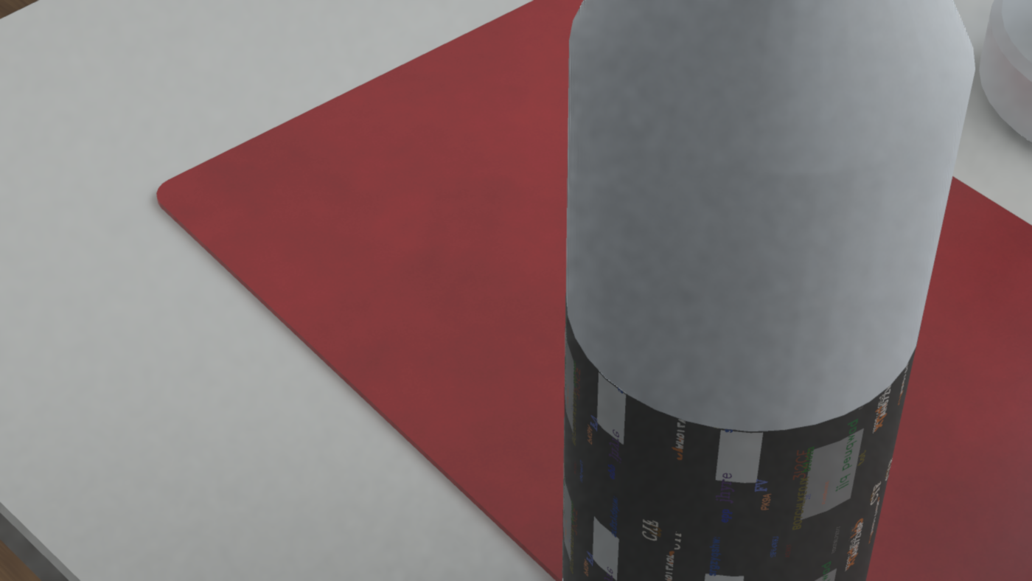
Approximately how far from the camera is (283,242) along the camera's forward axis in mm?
677

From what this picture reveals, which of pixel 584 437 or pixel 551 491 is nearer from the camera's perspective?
pixel 584 437

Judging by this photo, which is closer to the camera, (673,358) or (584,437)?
(673,358)

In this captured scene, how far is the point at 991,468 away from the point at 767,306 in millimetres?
253

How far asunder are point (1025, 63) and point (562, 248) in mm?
209

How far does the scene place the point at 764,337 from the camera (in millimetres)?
376

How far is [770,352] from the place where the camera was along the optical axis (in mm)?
379

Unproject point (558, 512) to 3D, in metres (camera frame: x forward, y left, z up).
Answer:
(0.578, -0.014, -0.075)

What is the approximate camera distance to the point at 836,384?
0.392 meters

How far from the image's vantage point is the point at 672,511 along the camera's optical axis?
16.69 inches

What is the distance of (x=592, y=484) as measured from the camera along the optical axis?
1.454ft

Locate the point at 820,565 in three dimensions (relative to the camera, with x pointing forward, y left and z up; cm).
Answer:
(44.2, -7.8, -7.1)

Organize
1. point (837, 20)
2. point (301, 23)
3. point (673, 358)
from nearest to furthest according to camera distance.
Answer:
1. point (837, 20)
2. point (673, 358)
3. point (301, 23)

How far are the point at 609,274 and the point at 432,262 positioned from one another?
0.941 feet

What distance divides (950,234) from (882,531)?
0.155 meters

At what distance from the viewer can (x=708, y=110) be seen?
344mm

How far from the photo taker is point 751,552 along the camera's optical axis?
429mm

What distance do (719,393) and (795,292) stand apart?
0.036 m

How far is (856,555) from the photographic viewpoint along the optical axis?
0.454m

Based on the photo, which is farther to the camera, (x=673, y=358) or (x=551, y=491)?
(x=551, y=491)

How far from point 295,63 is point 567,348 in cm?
37.2

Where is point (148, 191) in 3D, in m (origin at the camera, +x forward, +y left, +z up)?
(0.705, 0.151, 0.041)

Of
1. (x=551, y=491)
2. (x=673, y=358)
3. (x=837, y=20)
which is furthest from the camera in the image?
(x=551, y=491)
